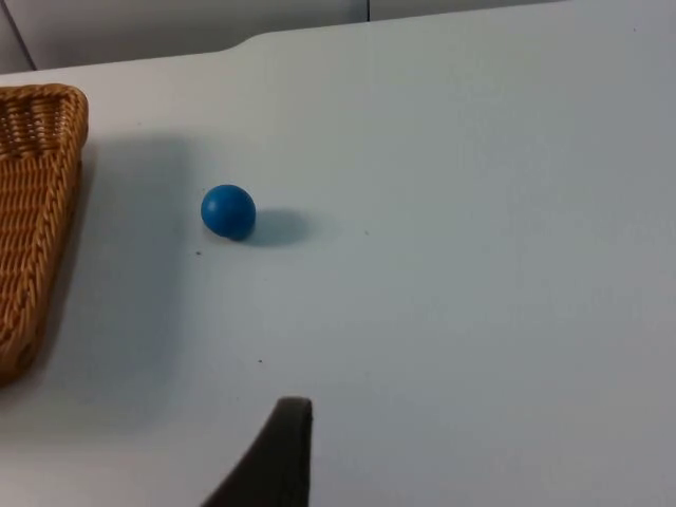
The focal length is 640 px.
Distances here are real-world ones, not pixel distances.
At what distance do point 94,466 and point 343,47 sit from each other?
50.5 centimetres

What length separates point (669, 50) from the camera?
665 mm

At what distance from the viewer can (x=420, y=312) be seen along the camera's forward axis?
463mm

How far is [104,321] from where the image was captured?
476 mm

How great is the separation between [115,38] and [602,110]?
21.06 inches

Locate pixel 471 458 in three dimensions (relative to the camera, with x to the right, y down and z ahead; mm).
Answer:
(81, 113, 389)

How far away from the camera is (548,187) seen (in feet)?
1.77

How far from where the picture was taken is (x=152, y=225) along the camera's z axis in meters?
0.54

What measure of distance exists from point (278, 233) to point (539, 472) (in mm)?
265

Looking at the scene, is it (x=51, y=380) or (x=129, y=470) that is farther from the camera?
(x=51, y=380)

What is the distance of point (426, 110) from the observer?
0.62 metres

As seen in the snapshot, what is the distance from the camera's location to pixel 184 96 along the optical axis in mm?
663

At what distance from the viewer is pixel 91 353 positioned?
458 mm

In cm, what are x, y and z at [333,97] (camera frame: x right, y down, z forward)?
(-0.4, -17.5, 64.7)

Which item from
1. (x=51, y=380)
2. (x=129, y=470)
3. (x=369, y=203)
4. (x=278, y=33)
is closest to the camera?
(x=129, y=470)

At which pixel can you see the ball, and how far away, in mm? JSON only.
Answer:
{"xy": [227, 211], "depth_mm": 491}

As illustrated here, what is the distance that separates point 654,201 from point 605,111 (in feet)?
0.40

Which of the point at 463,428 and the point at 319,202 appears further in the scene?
the point at 319,202
